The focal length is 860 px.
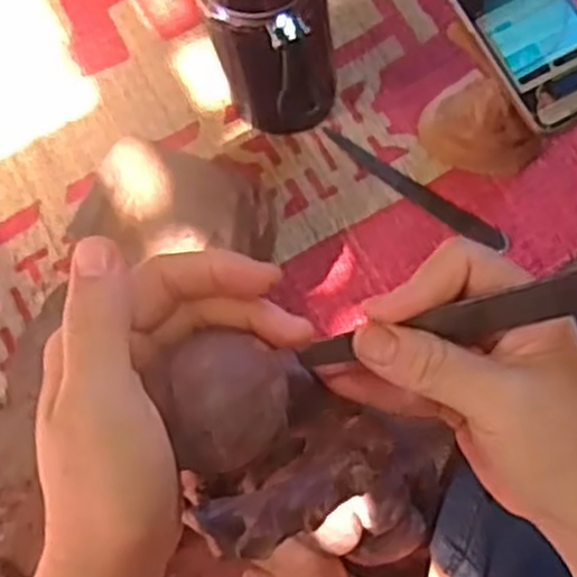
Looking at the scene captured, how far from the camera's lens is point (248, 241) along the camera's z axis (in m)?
0.662

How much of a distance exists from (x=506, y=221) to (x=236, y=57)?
26.7 centimetres

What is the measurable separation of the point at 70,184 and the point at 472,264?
0.554m

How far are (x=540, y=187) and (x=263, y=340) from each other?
0.492 meters

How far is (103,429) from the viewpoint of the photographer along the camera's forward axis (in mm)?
280

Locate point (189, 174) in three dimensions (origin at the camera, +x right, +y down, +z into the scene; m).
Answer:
(-0.073, -0.088, 0.676)

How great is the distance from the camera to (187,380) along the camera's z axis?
29.9 cm

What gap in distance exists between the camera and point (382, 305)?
0.302 metres

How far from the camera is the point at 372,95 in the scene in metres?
0.787

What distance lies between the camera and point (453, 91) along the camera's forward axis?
2.435 ft

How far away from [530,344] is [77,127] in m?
0.599

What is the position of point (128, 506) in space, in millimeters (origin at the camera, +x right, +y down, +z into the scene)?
(-50, 70, 285)

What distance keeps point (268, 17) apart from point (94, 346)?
0.410m

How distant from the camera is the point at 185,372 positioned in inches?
11.79

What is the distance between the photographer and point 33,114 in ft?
2.662

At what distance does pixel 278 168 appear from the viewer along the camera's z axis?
0.776 m

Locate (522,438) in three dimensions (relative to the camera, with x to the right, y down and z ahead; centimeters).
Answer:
(8.1, 5.2, 29.0)

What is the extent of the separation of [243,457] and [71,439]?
0.191 ft
